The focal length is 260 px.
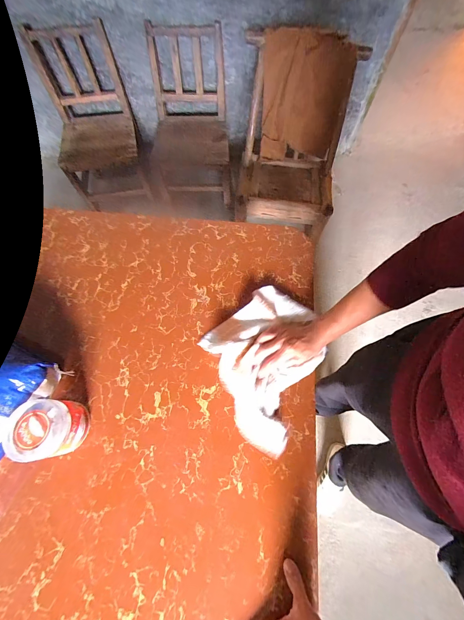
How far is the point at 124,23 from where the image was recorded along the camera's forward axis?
3.301 feet

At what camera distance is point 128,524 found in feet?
1.424

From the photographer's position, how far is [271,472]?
45.3 cm

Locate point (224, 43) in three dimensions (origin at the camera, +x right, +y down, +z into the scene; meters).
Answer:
(-0.031, -1.078, 1.052)

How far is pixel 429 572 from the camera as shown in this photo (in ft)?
2.871

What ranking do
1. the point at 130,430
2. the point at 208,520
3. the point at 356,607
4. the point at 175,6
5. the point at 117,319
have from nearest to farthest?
the point at 208,520 → the point at 130,430 → the point at 117,319 → the point at 356,607 → the point at 175,6

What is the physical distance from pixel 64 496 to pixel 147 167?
123.4 cm

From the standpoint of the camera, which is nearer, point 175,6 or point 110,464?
point 110,464

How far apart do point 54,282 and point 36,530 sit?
0.451 m

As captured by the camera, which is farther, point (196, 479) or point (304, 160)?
point (304, 160)

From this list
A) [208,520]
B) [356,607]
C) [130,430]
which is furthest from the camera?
[356,607]

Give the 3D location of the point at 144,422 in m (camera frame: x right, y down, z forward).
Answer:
(-0.158, 0.204, 0.486)

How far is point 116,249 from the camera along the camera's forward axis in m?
0.620

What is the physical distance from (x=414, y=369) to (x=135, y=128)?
4.755 ft

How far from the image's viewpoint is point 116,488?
1.479 feet

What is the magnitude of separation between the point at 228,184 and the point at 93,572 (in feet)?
4.284

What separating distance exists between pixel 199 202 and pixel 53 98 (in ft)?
2.392

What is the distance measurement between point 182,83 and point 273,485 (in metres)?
1.479

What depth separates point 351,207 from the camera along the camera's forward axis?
141.4 cm

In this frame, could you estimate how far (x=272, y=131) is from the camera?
0.989 m

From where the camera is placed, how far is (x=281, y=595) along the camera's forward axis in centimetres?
39.5

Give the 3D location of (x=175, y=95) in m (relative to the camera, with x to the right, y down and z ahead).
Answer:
(-0.254, -0.958, 1.171)
